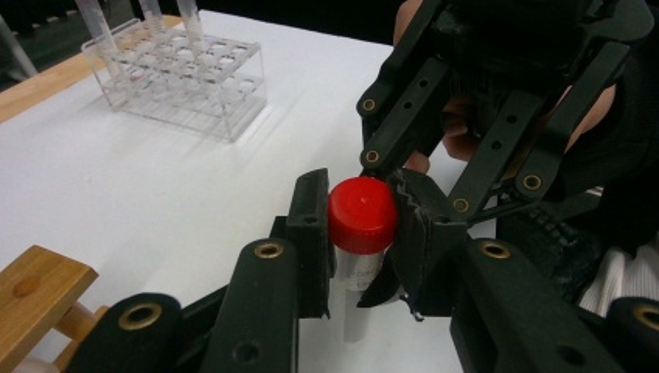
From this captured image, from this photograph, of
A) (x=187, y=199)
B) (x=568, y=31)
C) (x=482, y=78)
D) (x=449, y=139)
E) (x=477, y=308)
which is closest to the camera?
(x=477, y=308)

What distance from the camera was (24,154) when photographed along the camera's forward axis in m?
0.33

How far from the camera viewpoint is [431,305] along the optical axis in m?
0.08

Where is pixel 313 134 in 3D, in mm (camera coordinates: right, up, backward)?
(-18, 57, -363)

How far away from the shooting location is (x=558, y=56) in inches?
4.39

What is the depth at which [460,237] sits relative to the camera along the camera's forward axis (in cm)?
7.1

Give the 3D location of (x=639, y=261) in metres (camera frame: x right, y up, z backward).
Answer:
(0.263, -0.063, -0.285)

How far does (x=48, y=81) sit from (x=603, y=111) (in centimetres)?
59.6

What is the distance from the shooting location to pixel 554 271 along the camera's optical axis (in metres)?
0.30

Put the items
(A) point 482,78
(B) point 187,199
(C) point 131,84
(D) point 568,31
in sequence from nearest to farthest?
(D) point 568,31 < (A) point 482,78 < (B) point 187,199 < (C) point 131,84

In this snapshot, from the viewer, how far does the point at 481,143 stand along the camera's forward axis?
0.12m

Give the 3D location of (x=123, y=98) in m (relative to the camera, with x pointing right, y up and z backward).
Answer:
(-0.229, 0.098, -0.373)

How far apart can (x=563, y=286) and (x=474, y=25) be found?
0.26 m

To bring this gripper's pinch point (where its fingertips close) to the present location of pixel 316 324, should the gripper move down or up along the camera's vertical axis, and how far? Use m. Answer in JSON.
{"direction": "down", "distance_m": 0.085}

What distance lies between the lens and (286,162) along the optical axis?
332 millimetres

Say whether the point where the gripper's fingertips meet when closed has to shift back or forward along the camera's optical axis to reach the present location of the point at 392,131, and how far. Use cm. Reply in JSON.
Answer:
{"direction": "forward", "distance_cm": 2.1}

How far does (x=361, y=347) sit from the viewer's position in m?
0.22

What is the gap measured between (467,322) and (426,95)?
0.09 m

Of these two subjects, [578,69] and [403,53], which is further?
[403,53]

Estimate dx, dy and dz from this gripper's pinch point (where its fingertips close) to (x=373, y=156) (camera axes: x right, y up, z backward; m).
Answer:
(0.008, 0.020, -0.021)

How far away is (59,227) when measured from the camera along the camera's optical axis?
27.0cm

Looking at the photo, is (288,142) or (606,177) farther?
(288,142)

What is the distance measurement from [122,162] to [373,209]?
1.053 feet

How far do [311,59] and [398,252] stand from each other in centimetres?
43.9

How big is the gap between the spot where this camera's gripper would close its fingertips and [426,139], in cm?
6.1

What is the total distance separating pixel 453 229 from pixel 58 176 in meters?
0.36

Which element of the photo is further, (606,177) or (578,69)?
(606,177)
